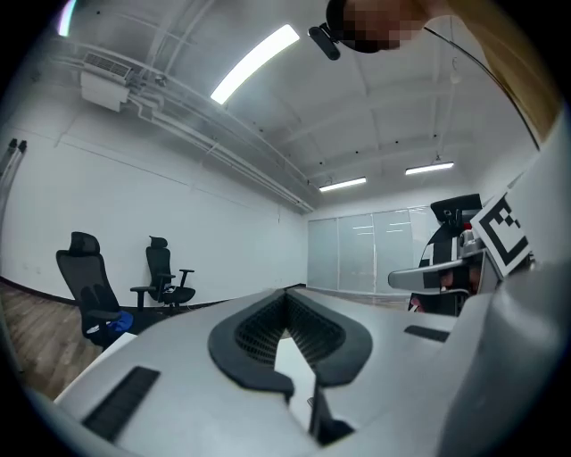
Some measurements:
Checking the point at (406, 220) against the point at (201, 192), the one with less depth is the point at (201, 192).
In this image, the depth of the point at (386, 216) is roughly 3.22 m.
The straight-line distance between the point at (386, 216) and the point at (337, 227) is 1.48 m.
